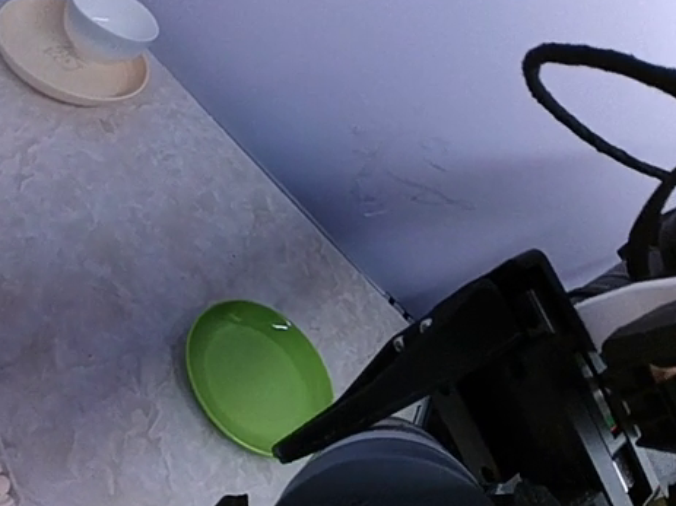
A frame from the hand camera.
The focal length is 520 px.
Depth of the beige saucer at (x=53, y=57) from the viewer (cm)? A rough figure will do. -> About 50cm from the camera.
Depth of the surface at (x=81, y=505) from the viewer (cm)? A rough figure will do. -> About 27cm from the camera.
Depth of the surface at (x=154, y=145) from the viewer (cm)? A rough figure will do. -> About 54cm from the camera.
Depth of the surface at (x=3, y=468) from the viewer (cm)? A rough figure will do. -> About 25cm from the camera.
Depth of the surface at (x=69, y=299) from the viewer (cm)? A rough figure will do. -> About 36cm from the camera.
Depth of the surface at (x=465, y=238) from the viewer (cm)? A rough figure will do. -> About 70cm from the camera.
